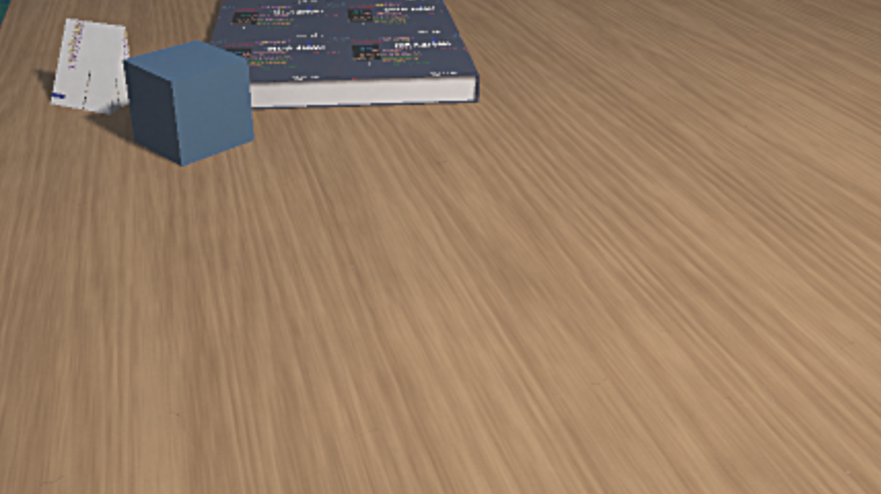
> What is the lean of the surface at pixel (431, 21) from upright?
Roughly 90 deg.
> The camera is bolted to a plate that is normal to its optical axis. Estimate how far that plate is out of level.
Roughly 59 deg.
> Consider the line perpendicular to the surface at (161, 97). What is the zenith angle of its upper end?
Roughly 90 deg.
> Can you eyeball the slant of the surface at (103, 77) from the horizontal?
Roughly 62 deg.
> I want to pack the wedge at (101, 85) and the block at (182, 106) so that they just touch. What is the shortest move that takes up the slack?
Roughly 4.5 centimetres.
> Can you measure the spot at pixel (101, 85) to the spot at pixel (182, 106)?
Roughly 10.6 centimetres.
